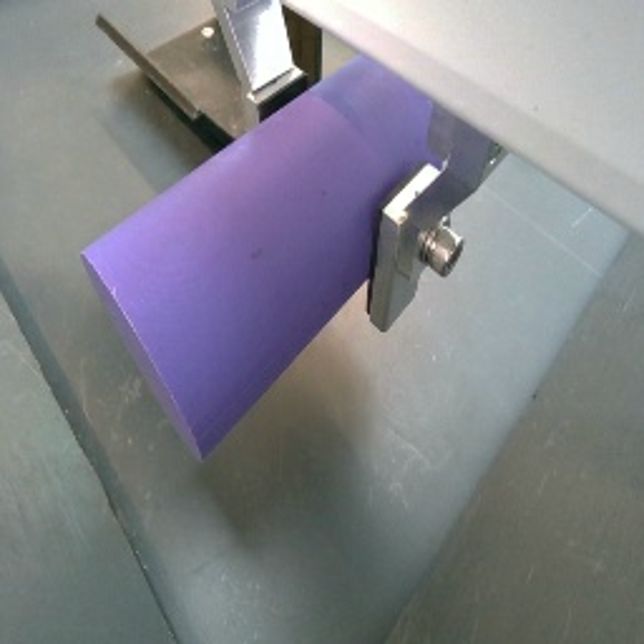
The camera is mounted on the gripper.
Check if the point at <101, 38> is closer to camera than the point at <205, 433>.
(A) Yes (B) No
(B) No
Which has the larger distance to the camera, the point at <227, 293> or the point at <416, 393>?
(A) the point at <227, 293> (B) the point at <416, 393>
(B) the point at <416, 393>
Range to the point at <433, 461>?
(A) 17.4 centimeters (B) 3.4 centimeters (C) 5.8 centimeters (D) 10.1 centimeters
(A) 17.4 centimeters
